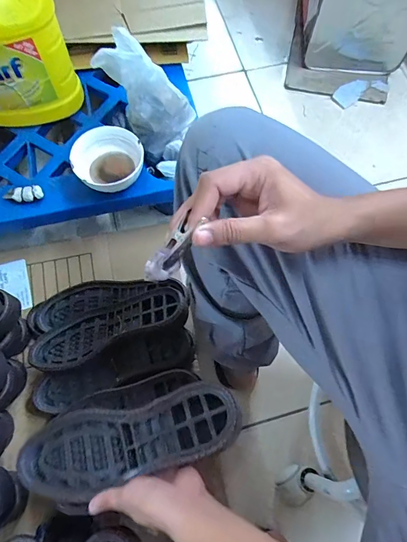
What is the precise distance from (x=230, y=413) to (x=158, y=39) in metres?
0.719

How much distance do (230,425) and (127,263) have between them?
413 millimetres

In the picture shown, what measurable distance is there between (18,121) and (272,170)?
594mm

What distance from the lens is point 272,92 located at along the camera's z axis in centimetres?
89.0

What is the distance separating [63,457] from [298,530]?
398mm

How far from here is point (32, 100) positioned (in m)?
0.610

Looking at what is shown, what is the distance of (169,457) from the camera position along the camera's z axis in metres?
0.385

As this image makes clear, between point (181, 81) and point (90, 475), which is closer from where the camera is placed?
point (90, 475)

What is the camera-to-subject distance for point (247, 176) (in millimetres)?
257

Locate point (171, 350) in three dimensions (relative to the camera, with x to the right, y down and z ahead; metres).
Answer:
(-0.054, 0.132, 0.605)

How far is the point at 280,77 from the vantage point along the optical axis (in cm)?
93.2

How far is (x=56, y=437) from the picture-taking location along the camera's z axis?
44.9 cm

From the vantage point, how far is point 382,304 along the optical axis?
30.4cm

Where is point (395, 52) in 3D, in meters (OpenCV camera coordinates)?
(0.477, -0.545, 0.904)

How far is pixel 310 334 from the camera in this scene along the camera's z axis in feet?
1.086

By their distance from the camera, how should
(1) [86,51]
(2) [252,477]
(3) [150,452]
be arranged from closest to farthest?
(3) [150,452]
(2) [252,477]
(1) [86,51]

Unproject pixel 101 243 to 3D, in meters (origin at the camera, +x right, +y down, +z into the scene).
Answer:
(-0.201, -0.054, 0.721)

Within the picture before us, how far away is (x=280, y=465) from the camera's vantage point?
60.1 centimetres

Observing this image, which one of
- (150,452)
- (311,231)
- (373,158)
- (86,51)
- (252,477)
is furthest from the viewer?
(373,158)

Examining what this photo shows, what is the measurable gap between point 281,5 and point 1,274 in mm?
1045

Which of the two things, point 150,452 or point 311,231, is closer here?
point 311,231

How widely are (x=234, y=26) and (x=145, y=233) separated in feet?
2.117
